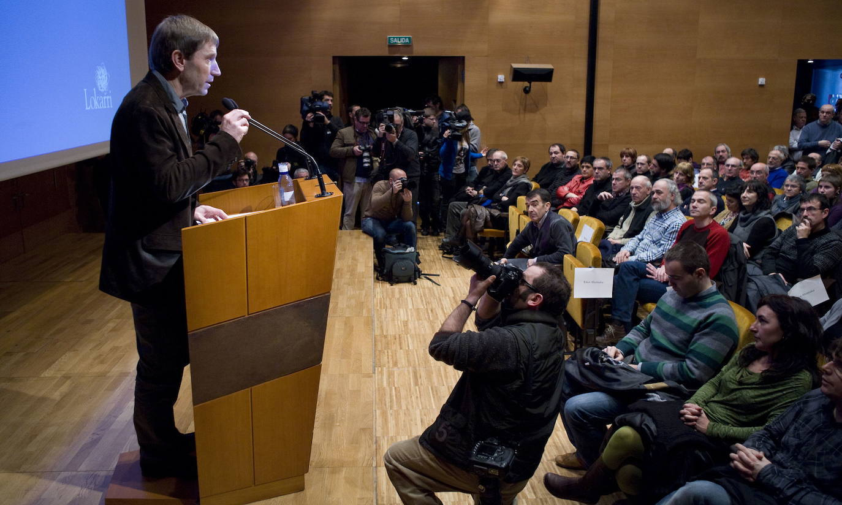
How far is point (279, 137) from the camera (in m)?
2.04
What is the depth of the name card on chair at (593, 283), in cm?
392.2
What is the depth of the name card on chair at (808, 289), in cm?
378.3
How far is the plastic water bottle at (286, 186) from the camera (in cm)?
234.0
